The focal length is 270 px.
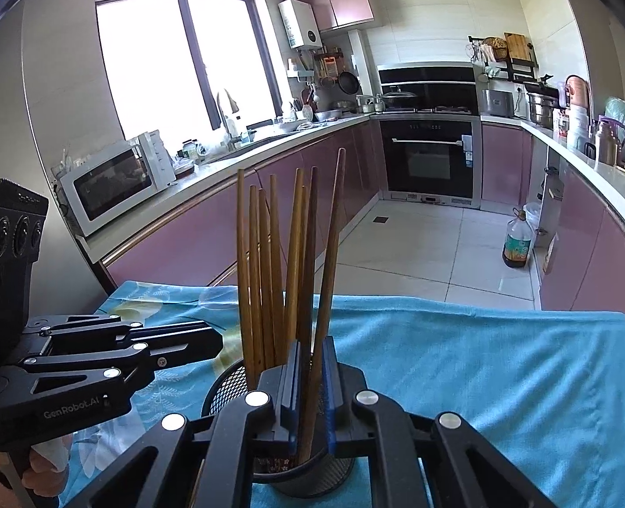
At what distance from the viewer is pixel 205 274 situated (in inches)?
37.20

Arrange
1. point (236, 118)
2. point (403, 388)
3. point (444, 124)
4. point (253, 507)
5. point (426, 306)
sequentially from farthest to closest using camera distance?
point (444, 124) → point (236, 118) → point (426, 306) → point (403, 388) → point (253, 507)

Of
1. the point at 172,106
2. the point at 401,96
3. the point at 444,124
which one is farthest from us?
the point at 401,96

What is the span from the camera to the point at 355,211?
2.02m

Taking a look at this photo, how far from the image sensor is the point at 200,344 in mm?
130

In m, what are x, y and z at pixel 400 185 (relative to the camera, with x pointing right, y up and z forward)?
(0.773, 0.615, 2.244)

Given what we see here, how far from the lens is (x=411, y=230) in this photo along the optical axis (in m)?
1.87

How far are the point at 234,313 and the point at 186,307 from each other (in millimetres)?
97

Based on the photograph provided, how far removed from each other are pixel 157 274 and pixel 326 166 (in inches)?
46.14

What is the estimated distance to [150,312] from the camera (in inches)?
15.59

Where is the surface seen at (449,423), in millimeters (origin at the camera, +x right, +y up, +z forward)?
(40, -47, 58)

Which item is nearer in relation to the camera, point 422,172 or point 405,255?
point 405,255

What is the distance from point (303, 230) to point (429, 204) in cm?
229.9

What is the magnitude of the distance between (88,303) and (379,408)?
0.74 meters

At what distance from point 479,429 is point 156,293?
525 mm

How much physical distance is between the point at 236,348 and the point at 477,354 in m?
0.27

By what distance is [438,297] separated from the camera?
50.11 inches

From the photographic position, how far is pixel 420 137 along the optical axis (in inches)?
74.36

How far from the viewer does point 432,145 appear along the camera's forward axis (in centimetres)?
186.9

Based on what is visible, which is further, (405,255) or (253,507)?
(405,255)

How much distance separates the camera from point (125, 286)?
1.637ft

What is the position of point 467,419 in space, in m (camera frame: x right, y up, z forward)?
(0.134, -0.136, 0.168)

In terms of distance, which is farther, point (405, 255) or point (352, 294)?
point (405, 255)
